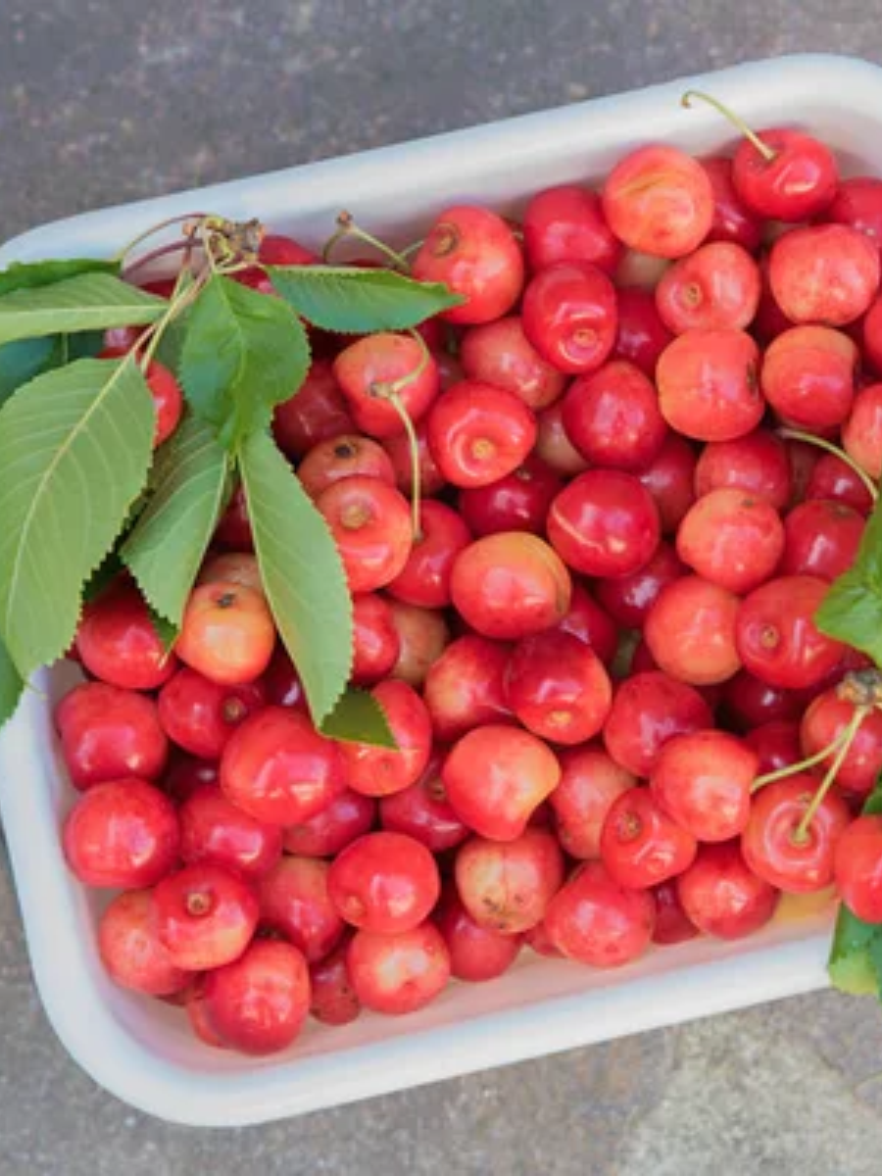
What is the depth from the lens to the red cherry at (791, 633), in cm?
54.5
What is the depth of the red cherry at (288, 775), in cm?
54.9
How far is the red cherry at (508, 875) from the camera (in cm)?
56.9
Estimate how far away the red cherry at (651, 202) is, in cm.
55.9
